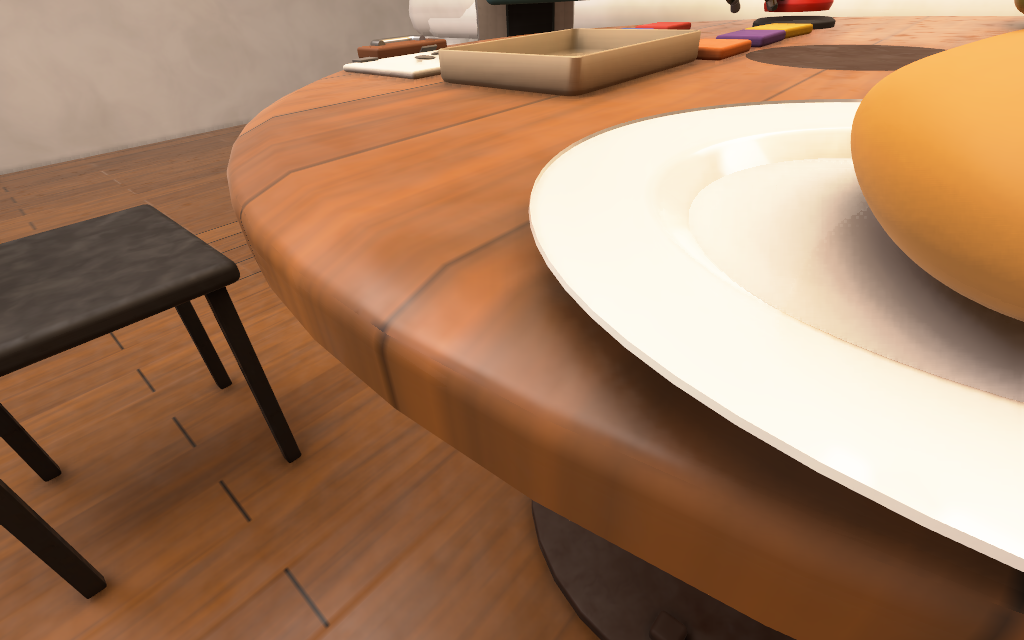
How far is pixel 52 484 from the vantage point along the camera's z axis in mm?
997

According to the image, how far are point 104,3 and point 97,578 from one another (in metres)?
3.771

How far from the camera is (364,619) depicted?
2.477 ft

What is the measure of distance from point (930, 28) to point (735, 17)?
2.829 ft

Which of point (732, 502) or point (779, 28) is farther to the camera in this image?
point (779, 28)

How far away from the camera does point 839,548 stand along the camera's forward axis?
8.3 cm

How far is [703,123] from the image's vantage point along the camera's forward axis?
0.219m

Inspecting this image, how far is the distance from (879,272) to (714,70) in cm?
39.3

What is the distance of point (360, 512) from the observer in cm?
91.1

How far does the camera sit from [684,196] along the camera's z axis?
0.562 feet

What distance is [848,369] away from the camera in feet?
0.269

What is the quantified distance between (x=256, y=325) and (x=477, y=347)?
153.1 centimetres

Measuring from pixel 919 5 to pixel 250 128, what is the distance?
151.3 centimetres

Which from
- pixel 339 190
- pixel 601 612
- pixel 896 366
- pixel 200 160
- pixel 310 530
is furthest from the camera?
pixel 200 160

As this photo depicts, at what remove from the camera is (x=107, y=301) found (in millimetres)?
668

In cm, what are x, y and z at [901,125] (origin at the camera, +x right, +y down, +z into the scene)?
(8.7, -4.3, 10.6)

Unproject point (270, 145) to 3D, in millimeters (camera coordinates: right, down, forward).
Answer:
(-146, -106, 288)

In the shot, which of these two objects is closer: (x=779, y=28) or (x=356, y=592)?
(x=779, y=28)

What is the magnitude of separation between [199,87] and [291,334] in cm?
320.8

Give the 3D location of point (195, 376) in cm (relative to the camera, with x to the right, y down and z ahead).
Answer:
(-84.2, 15.0, 126.5)

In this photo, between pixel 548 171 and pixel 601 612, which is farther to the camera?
pixel 601 612

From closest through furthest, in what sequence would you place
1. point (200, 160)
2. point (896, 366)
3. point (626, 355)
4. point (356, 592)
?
point (896, 366)
point (626, 355)
point (356, 592)
point (200, 160)

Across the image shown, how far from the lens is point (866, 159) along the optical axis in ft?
0.402
